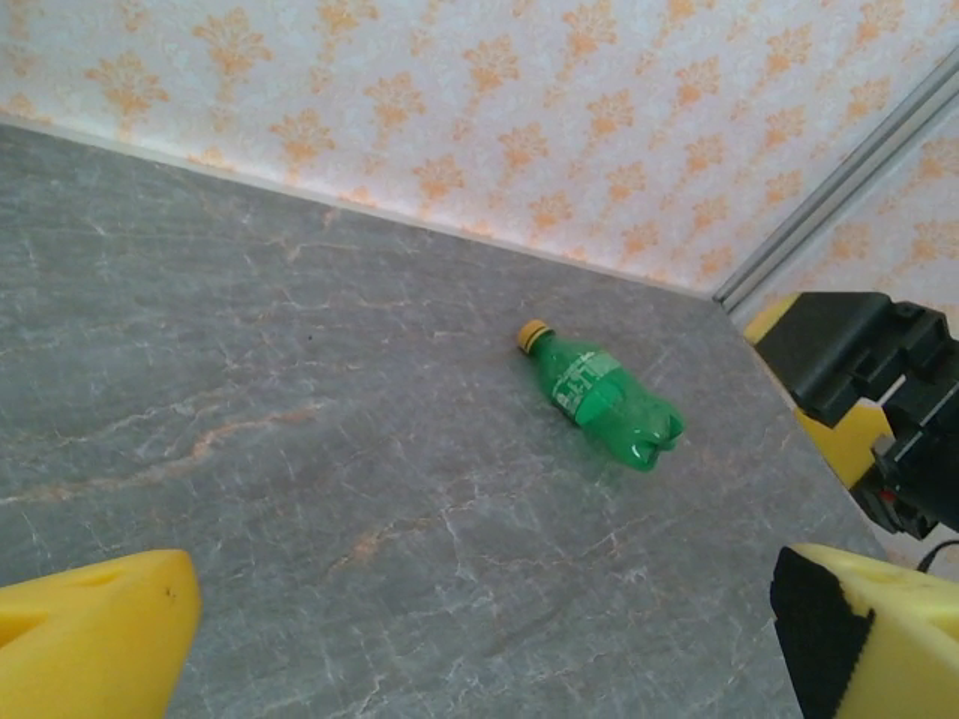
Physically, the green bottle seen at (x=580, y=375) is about 16.4 cm in length.
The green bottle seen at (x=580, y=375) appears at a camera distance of 47.6 cm.
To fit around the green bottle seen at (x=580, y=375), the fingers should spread 5.9 cm.
